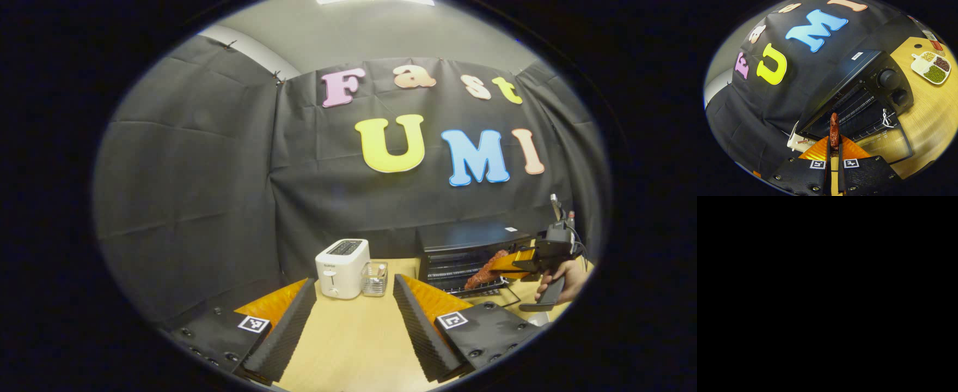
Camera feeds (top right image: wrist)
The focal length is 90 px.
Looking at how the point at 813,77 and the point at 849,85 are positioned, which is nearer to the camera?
the point at 849,85

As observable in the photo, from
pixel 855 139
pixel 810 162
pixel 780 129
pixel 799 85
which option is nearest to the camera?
pixel 810 162

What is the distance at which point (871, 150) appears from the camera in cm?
16.4

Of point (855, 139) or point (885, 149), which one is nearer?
point (885, 149)

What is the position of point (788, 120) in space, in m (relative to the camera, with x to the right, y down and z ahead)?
(-0.378, 0.237, 0.769)

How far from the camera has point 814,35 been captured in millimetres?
390

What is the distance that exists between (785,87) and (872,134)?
0.634m

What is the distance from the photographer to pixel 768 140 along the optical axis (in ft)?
2.703

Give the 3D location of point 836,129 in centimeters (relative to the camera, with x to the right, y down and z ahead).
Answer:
(1.1, 4.9, 11.3)

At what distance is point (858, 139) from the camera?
0.210 m

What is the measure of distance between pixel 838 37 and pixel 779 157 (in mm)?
1462

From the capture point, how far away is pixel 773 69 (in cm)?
51.9

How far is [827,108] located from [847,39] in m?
0.457

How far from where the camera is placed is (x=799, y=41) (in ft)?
1.360

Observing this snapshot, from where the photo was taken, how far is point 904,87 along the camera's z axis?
0.126m

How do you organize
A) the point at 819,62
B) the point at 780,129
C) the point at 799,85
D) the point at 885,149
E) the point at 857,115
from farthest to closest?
the point at 780,129
the point at 799,85
the point at 819,62
the point at 857,115
the point at 885,149

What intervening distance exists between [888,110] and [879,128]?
5.4 centimetres

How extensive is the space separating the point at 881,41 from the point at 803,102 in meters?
0.699

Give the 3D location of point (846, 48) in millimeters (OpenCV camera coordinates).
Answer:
(98, -321, 414)

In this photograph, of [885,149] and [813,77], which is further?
[813,77]

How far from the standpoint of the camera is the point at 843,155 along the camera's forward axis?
0.234 ft

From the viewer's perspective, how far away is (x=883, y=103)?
0.162m

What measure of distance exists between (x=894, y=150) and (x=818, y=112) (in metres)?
0.198
